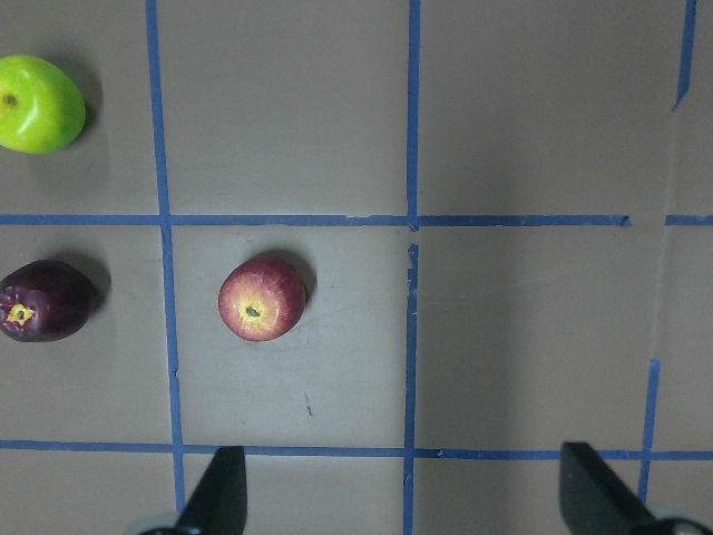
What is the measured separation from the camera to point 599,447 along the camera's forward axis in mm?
534

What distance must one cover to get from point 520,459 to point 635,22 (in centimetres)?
42.5

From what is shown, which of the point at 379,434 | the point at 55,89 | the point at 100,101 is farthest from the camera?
the point at 379,434

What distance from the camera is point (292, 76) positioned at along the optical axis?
46.6 centimetres

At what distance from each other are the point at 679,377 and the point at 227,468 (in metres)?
0.52

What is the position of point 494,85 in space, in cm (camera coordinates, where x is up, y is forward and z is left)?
(16.0, 46.2, -11.4)

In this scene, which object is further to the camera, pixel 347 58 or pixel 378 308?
pixel 378 308

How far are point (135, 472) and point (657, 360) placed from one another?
0.55 m

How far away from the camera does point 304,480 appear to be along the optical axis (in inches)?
21.61

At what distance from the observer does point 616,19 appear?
44.4 centimetres

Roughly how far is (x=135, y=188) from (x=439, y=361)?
13.30 inches

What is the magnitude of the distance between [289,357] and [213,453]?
135 mm

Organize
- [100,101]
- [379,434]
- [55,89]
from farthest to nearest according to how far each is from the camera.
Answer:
1. [379,434]
2. [100,101]
3. [55,89]

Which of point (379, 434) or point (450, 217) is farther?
point (379, 434)

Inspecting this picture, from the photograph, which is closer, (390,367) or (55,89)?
(55,89)

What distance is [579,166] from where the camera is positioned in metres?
0.47

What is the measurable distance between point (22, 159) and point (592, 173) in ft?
1.75

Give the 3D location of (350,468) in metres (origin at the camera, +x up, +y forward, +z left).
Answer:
(-0.211, 0.543, 0.016)

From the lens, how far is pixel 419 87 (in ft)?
1.52

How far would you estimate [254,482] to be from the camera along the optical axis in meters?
0.55

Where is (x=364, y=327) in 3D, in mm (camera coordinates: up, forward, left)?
(-60, 514, 1)

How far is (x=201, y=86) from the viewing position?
0.47m

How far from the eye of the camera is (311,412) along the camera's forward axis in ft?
1.75
